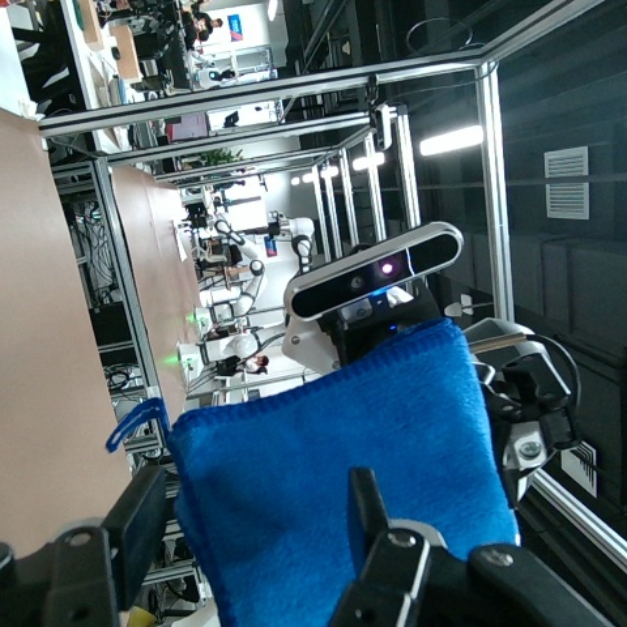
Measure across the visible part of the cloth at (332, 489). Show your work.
True size ≈ 10.9 cm
Opposite edges: (189, 544), (489, 431)
Size in pixels = √((489 − 189)² + (544 − 431)²) = 321 px
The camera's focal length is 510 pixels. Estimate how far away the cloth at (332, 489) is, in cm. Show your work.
Depth = focal length × true size / size in pixels = 510 × 10.9 / 321 = 17.3 cm
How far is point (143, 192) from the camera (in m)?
2.531
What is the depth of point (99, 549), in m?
0.111
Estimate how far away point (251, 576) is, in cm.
16.4
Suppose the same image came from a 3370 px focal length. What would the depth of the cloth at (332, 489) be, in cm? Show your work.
Depth = focal length × true size / size in pixels = 3370 × 10.9 / 321 = 114.4 cm
